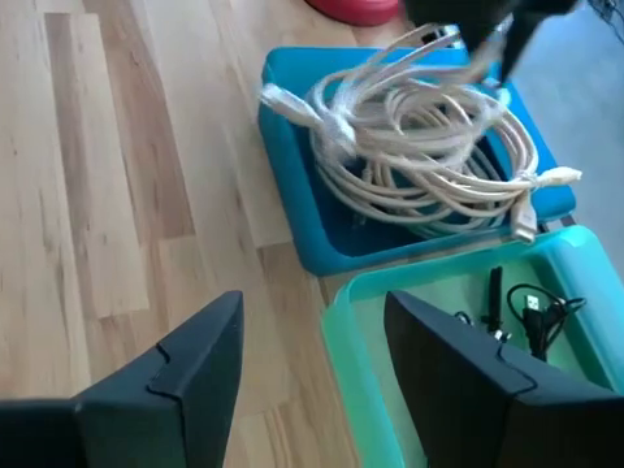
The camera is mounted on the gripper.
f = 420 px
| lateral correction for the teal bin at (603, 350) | right |
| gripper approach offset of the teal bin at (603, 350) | 21.4 cm |
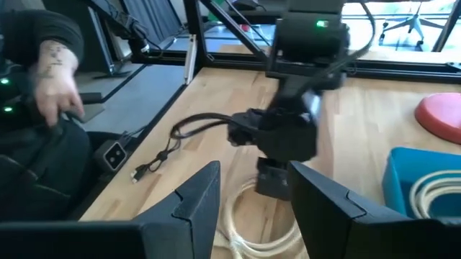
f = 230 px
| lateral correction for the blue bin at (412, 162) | right |
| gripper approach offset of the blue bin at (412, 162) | 23.2 cm |
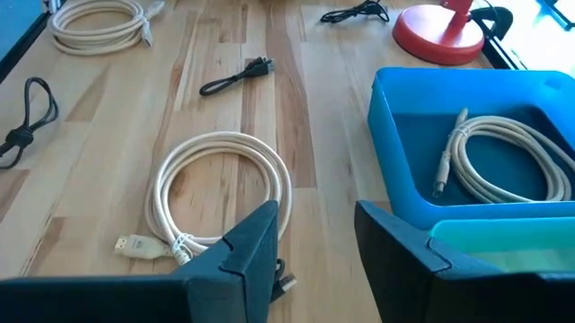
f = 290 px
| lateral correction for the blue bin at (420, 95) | right |
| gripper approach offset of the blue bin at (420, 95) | 28.9 cm |
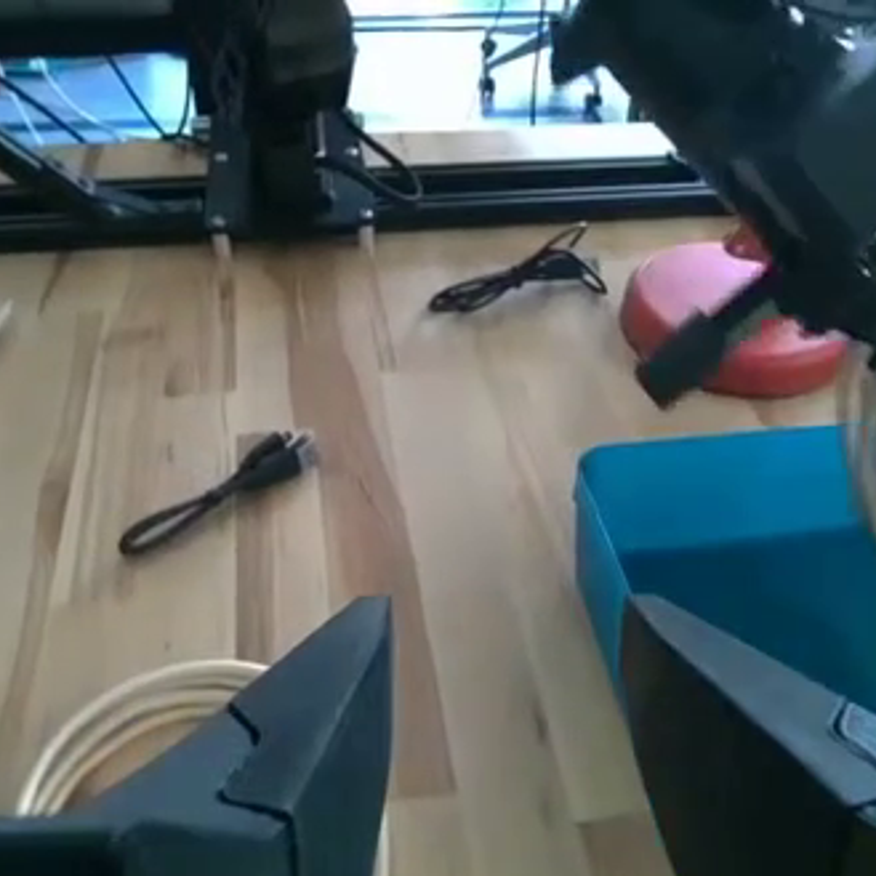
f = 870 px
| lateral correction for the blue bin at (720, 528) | right |
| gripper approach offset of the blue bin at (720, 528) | 31.1 cm |
